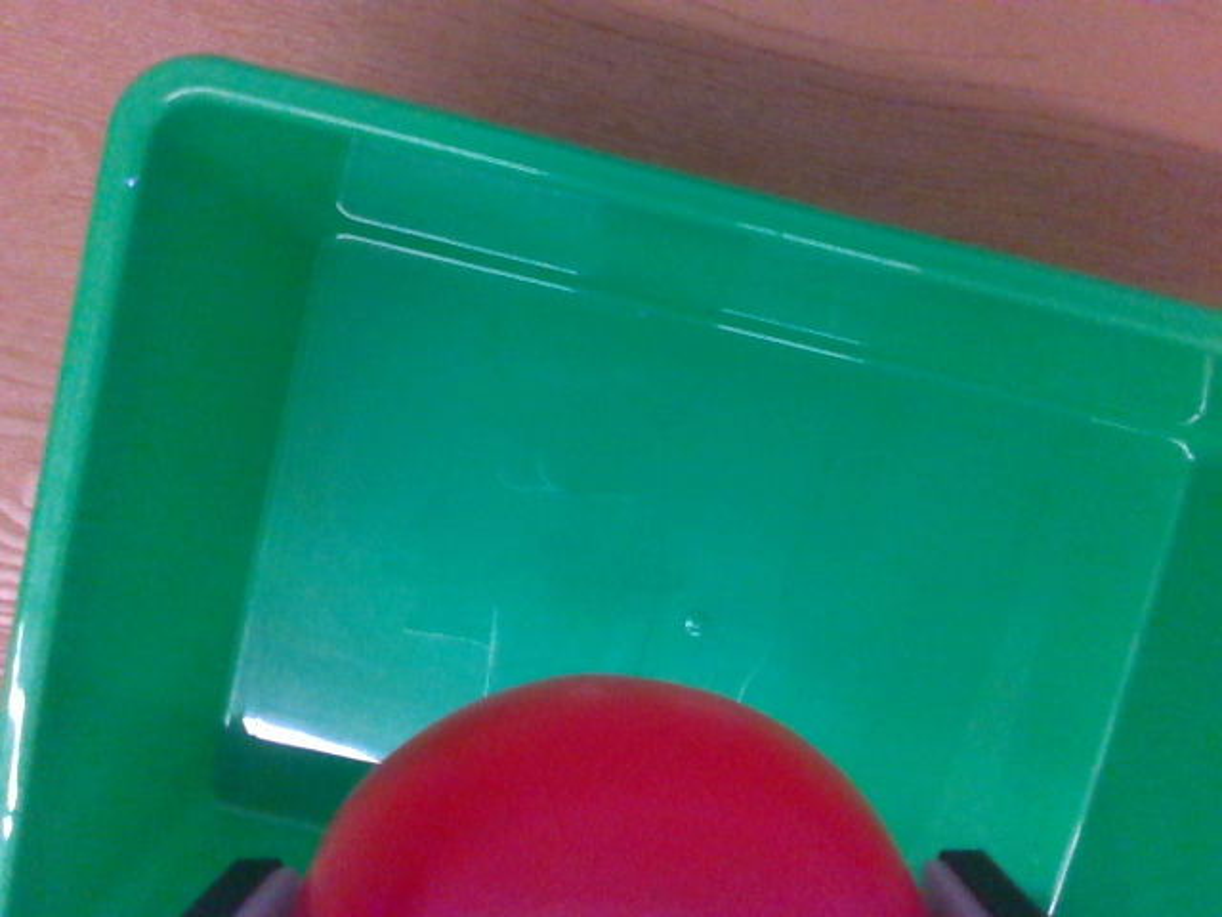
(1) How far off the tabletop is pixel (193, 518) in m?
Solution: 0.053
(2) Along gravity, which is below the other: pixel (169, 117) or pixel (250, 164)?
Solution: pixel (250, 164)
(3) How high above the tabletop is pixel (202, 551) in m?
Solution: 0.041
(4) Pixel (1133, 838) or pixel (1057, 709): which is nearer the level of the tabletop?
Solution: pixel (1057, 709)
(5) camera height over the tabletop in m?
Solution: 0.448
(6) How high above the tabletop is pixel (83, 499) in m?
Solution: 0.120
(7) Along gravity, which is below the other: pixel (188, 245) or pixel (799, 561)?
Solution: pixel (799, 561)
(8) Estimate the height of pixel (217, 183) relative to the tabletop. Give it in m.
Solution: 0.088
